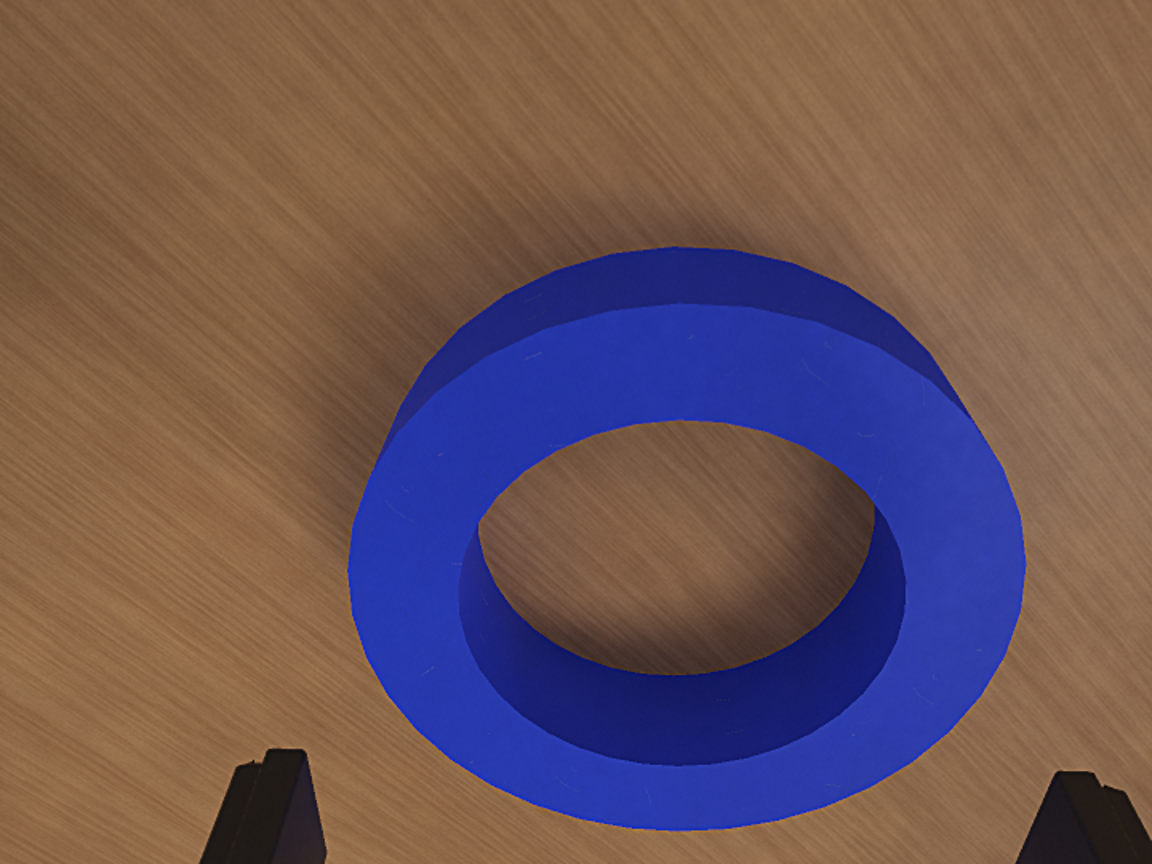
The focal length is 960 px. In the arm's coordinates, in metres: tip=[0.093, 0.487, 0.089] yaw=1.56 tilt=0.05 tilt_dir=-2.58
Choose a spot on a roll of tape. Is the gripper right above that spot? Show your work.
Roll of tape: pixel (708, 367)
Spot straight below the gripper: (660, 535)
Offset right in the image ≈ 0.003 m
Offset up in the image ≈ 0.048 m
Image right, in the arm's axes = (cos(yaw), sin(yaw)) = (cos(1.56), sin(1.56)) = (0.011, 1.000)
Image up, in the arm's axes = (-sin(yaw), cos(yaw)) = (-1.000, 0.011)
Move = offset right · image right + offset up · image up = 0.003 · (0.011, 1.000) + 0.048 · (-1.000, 0.011) = (-0.048, 0.004) m
Goal = tip + move = (0.093, 0.487) + (-0.048, 0.004) = (0.045, 0.491) m
Distance to move = √((-0.048)² + 0.004²) = 0.048 m
Lined up (within 0.02 m)? 0.048 ≥ 0.02, so no
